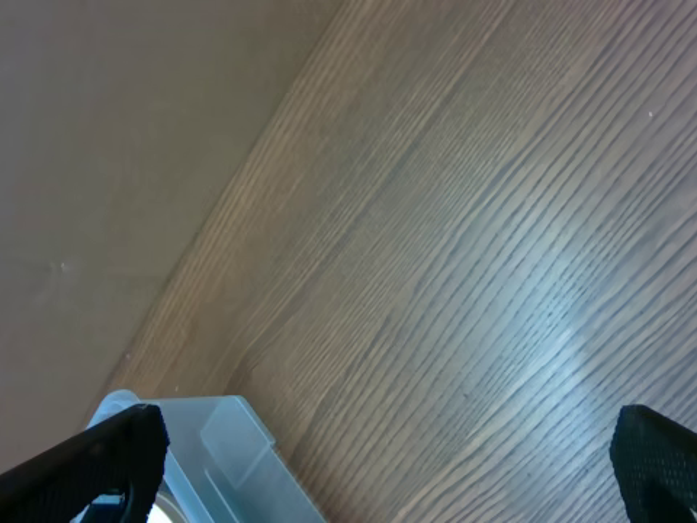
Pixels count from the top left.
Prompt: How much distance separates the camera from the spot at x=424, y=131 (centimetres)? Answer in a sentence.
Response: Looking through the camera, the spot at x=424, y=131 is about 42.1 cm away.

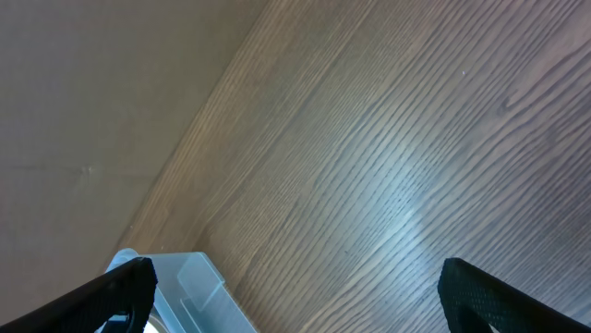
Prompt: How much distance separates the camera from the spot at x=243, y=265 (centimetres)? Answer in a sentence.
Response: Looking through the camera, the spot at x=243, y=265 is about 46.0 cm away.

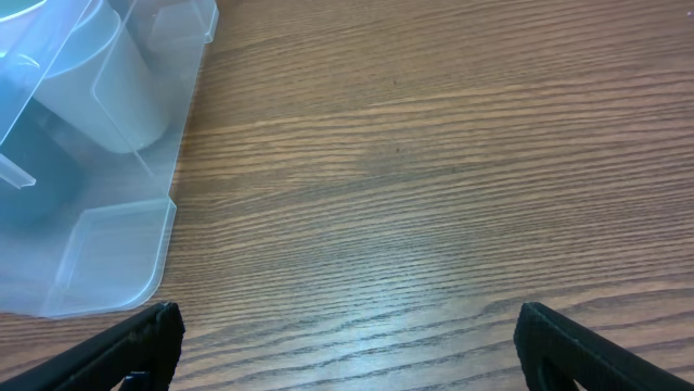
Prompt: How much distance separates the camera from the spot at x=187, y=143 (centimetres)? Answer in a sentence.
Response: Looking through the camera, the spot at x=187, y=143 is about 29.0 cm away.

